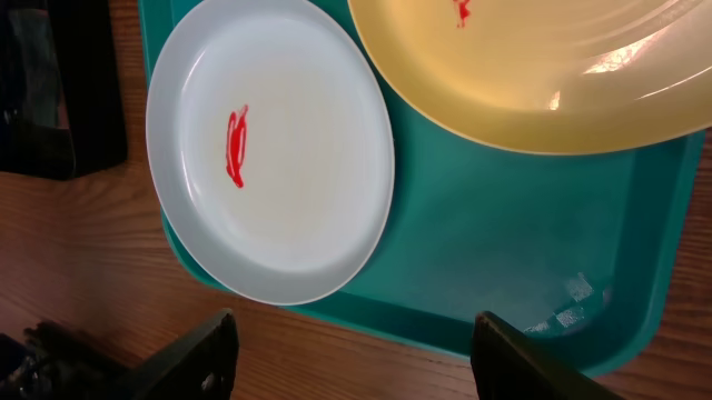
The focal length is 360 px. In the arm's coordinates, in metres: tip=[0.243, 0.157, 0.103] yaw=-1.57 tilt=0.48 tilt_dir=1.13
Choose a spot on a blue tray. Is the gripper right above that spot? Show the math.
Blue tray: at (532, 238)
Spot straight below the gripper: (442, 222)
Error right in the picture ≈ 0.044 m
Error up in the picture ≈ -0.002 m
Picture right, in the arm's axes = (cos(yaw), sin(yaw)) = (cos(-1.57), sin(-1.57)) = (0.001, -1.000)
Picture up, in the arm's axes = (-sin(yaw), cos(yaw)) = (1.000, 0.001)
Move = error right × picture right + error up × picture up = 0.044 × (0.001, -1.000) + (-0.002) × (1.000, 0.001) = (-0.002, -0.044) m
New position = tip + move = (0.243, 0.157) + (-0.002, -0.044) = (0.241, 0.113) m
Length of the move = √((-0.002)² + (-0.044)²) = 0.044 m
Lined up (within 0.02 m)? 0.044 ≥ 0.02, so no
